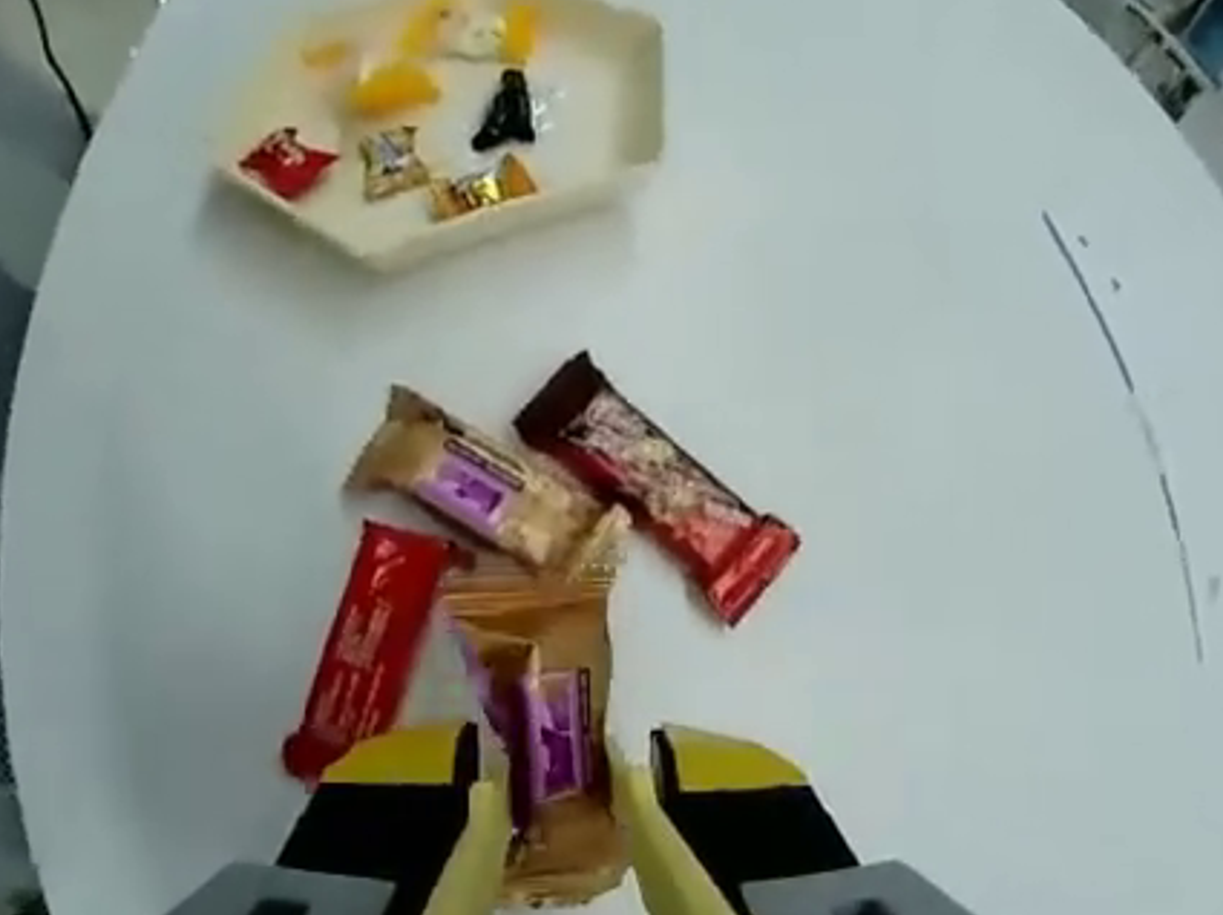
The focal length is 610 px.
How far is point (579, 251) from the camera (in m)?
0.229
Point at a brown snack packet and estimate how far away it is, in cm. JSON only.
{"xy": [519, 504], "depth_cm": 17.6}
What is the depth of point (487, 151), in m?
0.237
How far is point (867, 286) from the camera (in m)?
0.236
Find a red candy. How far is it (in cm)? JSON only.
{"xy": [283, 162], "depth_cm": 21.7}
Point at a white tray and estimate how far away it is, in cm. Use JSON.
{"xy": [597, 67], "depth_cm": 26.1}
